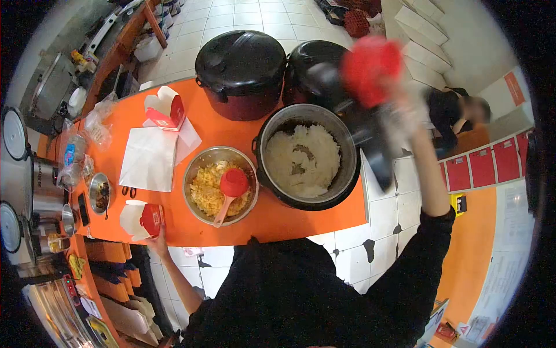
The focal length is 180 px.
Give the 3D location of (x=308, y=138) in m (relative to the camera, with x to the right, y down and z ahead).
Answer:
(0.120, -0.104, 0.514)

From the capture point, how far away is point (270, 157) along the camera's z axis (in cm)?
48.0

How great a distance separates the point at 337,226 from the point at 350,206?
0.086 meters

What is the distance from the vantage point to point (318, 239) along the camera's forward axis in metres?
1.399

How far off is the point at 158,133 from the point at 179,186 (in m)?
0.227

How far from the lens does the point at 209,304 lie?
25.5cm

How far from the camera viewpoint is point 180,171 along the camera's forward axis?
56.7 centimetres

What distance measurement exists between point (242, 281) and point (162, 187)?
1.448 ft

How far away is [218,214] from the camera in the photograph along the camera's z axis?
0.502 meters

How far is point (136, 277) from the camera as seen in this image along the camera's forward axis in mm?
975

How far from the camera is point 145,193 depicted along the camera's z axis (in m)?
0.539

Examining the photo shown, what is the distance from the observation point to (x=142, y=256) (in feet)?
3.802

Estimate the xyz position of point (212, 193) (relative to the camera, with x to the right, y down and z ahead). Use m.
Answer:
(-0.172, 0.062, 0.532)

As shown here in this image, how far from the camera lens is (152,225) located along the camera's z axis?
0.436m

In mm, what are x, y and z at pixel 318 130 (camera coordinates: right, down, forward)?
(151, -127, 510)
